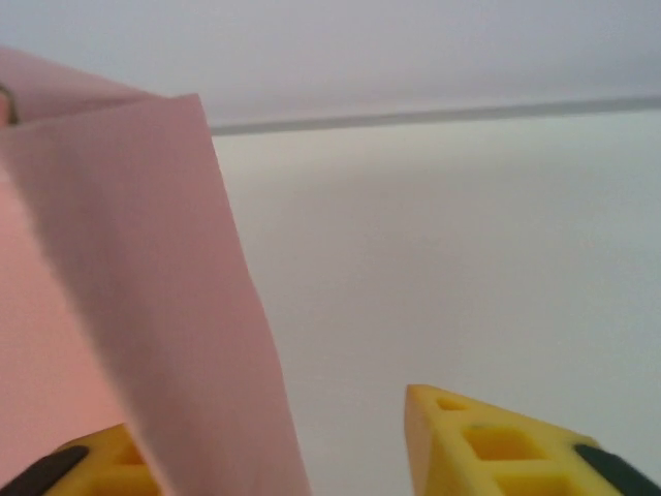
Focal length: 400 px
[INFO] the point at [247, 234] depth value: 38.4cm.
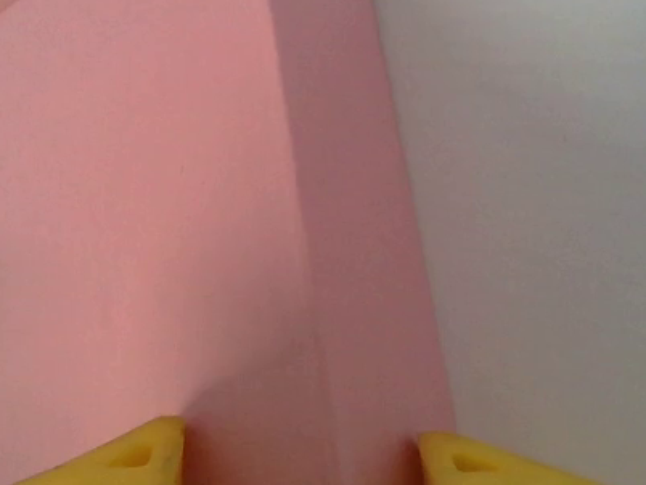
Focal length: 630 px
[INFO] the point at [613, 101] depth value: 9.8cm.
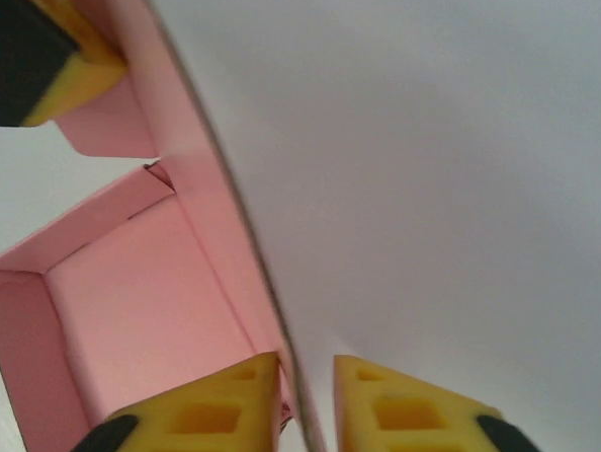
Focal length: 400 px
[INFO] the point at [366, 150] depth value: 27.6cm.
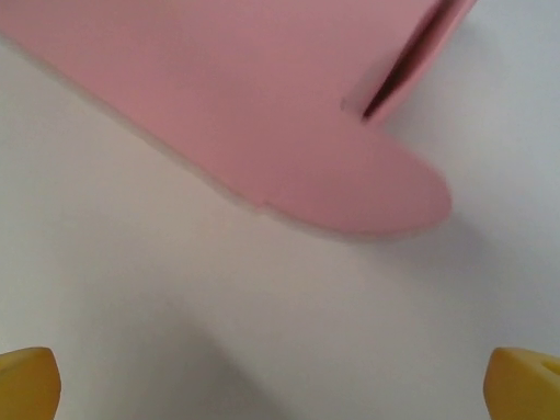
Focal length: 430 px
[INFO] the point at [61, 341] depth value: 13.1cm.
